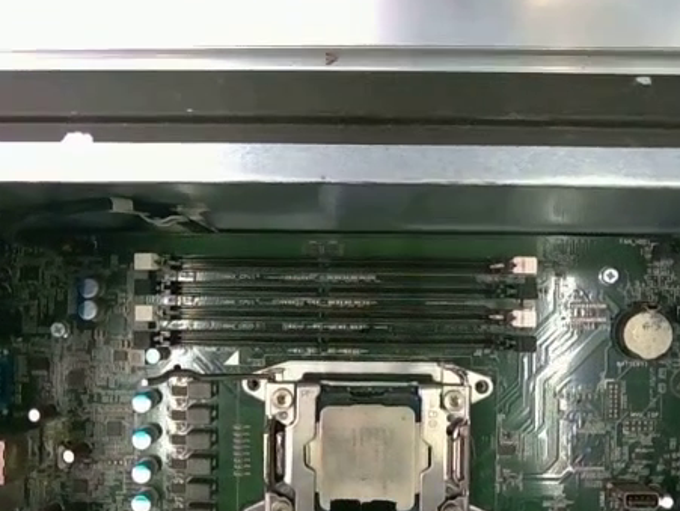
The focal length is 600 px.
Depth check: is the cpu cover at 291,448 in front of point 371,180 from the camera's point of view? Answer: No.
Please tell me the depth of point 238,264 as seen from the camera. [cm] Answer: About 25 centimeters.
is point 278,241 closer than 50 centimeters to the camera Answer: Yes.
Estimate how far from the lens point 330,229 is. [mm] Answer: About 243 millimeters.
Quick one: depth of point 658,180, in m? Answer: About 0.10 meters.
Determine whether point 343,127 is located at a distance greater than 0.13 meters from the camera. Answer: No.
